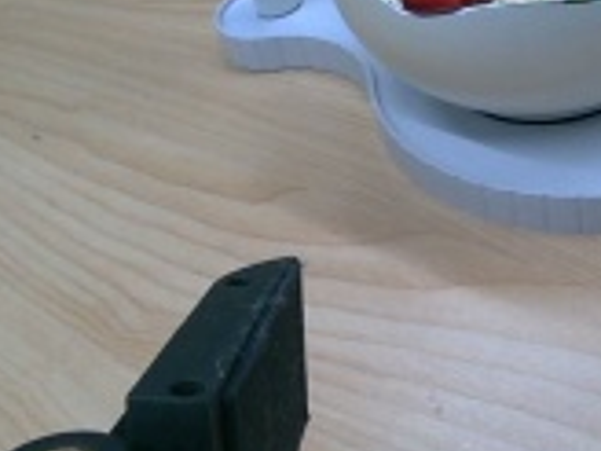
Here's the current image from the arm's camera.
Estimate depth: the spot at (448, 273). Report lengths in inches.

9.3 inches

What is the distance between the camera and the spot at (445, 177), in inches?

9.8 inches

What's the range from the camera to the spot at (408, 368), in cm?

21.6 centimeters

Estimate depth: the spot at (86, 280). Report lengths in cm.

28.8 centimeters

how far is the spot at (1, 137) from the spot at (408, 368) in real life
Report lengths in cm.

23.6 centimeters

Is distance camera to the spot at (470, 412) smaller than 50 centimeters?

yes

